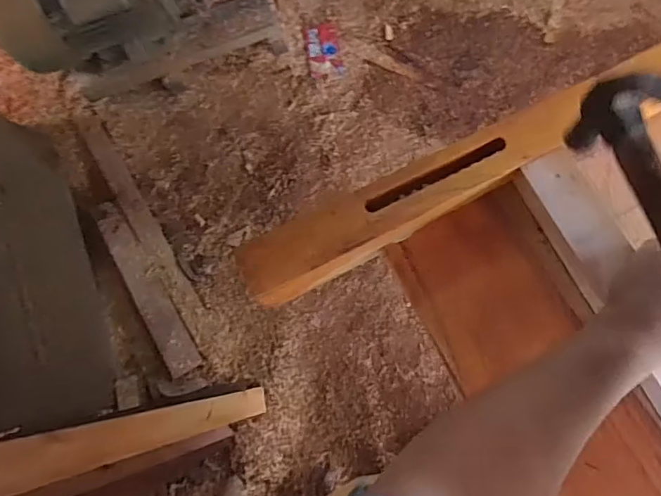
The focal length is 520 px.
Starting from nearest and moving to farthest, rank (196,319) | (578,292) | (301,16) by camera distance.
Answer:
(578,292) < (196,319) < (301,16)

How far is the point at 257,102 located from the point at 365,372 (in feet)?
2.77

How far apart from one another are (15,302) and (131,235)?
320 mm

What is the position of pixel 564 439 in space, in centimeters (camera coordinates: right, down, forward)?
(16.4, 13.3, 35.2)

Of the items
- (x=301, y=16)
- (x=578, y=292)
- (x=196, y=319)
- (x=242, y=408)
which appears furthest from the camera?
(x=301, y=16)

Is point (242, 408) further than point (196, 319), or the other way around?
point (196, 319)

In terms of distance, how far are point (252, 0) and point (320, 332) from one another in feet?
3.12

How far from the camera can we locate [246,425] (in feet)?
4.43

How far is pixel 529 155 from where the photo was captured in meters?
0.47

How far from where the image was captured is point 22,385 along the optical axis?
130.4cm

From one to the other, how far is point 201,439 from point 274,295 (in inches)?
33.91

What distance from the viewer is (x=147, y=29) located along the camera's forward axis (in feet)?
4.61

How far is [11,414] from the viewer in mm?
1300

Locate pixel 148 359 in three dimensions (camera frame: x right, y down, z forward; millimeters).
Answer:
(-445, 275, 1380)

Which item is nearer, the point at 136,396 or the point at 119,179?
the point at 136,396

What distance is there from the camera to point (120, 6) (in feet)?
4.30

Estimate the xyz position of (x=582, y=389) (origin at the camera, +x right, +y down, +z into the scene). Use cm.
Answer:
(17.9, 10.0, 35.4)

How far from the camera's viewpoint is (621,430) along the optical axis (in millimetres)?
446

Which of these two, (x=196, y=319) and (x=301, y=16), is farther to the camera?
(x=301, y=16)

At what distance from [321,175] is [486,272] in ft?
3.41

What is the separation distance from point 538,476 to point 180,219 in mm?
1318

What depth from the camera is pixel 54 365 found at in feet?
4.51

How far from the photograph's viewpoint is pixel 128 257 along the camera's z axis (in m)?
1.45
